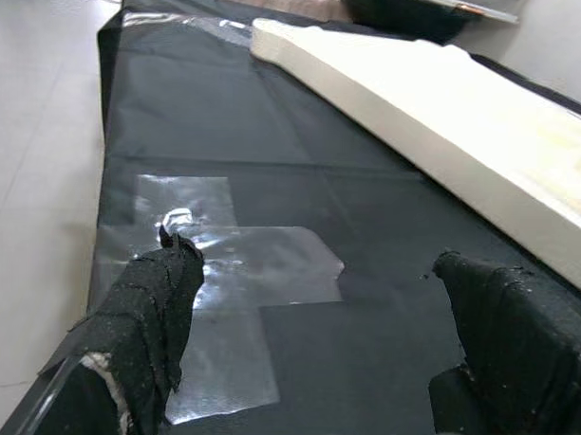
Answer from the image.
Operator: What's the z-distance of the black cloth near (274, 137) from the camera? In centimeters, please. Tell me briefly.
Robot: Looks like 33.1cm.
Operator: What's the z-distance of point (274, 256) from the camera? In centimeters, please. Tell me briefly.
Robot: Looks like 22.0cm.
Operator: What's the z-distance of point (316, 224) from the camera? In centimeters, please. Tell me briefly.
Robot: Looks like 25.2cm.
Operator: What's the z-distance of point (203, 341) from the camera? In centimeters, please. Tell me briefly.
Robot: Looks like 16.9cm.
Operator: What's the z-distance of point (573, 94) from the camera? In centimeters, please. Tell me briefly.
Robot: Looks like 77.0cm.
Operator: What's the z-distance of point (35, 239) from the camera? In centimeters, please. Tell me briefly.
Robot: Looks like 98.6cm.
Operator: nearer the camera? point (388, 425) or point (169, 160)
Answer in a sentence.
Robot: Point (388, 425) is closer to the camera.
